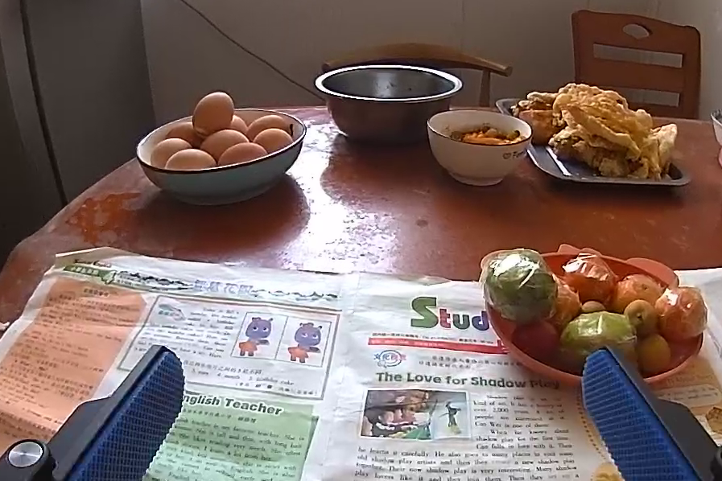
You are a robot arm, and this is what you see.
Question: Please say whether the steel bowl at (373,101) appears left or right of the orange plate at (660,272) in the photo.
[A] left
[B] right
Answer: [A]

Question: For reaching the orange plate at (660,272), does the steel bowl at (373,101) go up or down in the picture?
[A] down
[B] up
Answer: [A]

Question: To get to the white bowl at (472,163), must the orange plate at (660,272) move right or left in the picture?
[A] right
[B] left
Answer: [B]

